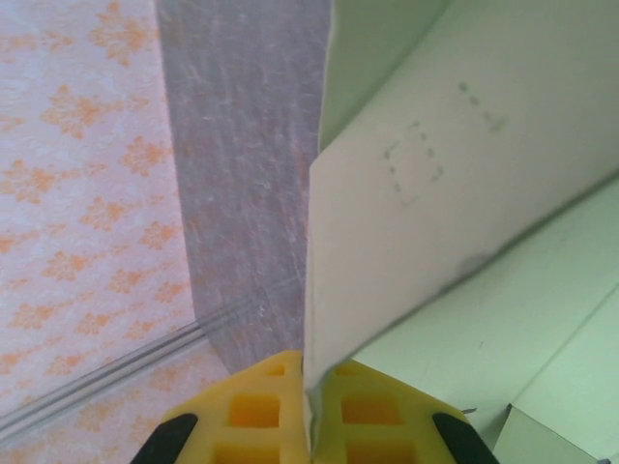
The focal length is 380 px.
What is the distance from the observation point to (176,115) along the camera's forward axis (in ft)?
1.41

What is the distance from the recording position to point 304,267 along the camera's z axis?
314mm

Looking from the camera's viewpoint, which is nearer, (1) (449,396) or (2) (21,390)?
(1) (449,396)

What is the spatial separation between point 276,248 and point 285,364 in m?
0.26

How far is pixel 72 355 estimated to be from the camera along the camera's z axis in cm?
62.3

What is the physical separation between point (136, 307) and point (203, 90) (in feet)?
1.46

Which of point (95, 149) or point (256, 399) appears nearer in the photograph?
point (256, 399)

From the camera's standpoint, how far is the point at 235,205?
0.38 meters

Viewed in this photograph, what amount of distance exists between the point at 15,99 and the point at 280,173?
0.28 metres

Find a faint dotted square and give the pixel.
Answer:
[413,163]

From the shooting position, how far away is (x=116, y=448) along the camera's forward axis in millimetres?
624

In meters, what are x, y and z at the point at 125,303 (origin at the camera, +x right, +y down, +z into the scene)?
(-0.311, 0.123, 0.621)

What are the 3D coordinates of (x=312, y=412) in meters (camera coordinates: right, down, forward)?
(0.000, 0.031, 0.063)

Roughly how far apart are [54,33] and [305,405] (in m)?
0.42

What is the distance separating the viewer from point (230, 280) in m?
0.48

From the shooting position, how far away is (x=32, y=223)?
1.453 ft

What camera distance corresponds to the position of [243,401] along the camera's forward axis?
70 mm

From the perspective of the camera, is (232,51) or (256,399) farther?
(232,51)
